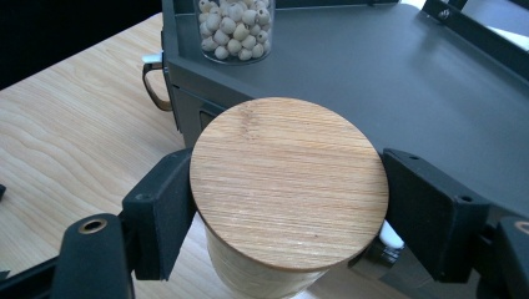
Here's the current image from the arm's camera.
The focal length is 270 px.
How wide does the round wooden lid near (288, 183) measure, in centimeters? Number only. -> 6.3
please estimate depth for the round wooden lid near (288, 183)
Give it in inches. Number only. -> 3.3
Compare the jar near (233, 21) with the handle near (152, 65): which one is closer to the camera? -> jar
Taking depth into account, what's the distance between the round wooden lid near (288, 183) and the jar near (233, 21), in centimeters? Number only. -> 15.8
